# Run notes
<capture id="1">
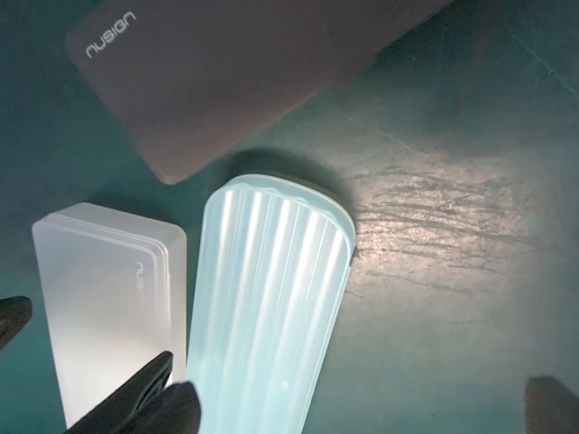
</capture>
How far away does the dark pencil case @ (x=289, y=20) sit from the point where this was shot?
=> 13.3 cm, roughly.
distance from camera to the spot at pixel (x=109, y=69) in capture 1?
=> 16.2 cm, roughly.
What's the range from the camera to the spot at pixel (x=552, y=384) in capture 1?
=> I'd estimate 7.8 cm.
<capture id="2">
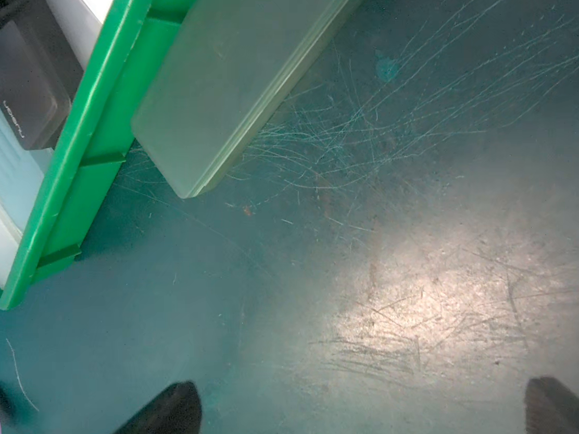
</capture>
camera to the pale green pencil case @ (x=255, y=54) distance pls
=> Maybe 20.8 cm.
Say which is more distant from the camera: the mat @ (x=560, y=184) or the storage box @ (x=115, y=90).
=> The storage box, it's more distant.
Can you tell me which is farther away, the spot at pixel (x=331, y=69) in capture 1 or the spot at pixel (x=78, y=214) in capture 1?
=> I think the spot at pixel (x=78, y=214) in capture 1.
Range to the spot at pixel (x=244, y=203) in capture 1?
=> Estimated at 17.4 cm.
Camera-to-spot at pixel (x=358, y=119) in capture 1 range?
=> About 16.1 cm.
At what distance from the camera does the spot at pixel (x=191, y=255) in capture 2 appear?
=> Roughly 31.6 cm from the viewpoint.
